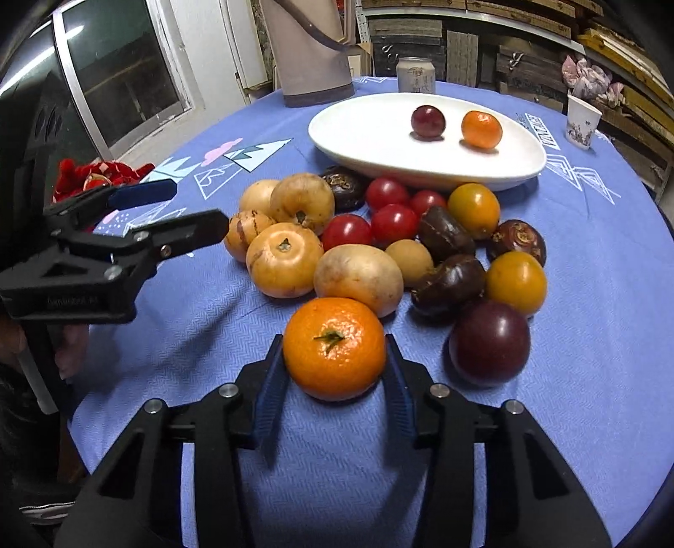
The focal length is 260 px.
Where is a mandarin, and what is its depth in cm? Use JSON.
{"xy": [333, 339], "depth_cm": 9.8}
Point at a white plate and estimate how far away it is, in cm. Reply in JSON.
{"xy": [366, 134], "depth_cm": 27.5}
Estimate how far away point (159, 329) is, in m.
0.16
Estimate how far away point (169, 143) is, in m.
1.01
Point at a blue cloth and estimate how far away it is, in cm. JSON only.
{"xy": [338, 480], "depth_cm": 8.9}
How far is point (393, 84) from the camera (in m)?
0.46
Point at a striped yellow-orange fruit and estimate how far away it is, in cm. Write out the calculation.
Pixel: (247, 225)
Edge pixels: (228, 251), (259, 212)
Apparent span = √((259 - 228)² + (251 - 212)²) = 50 px
Physical span ≈ 3.2 cm
Distance from the camera = focal length × physical span / apparent span = 260 × 3.2 / 50 = 16.6 cm
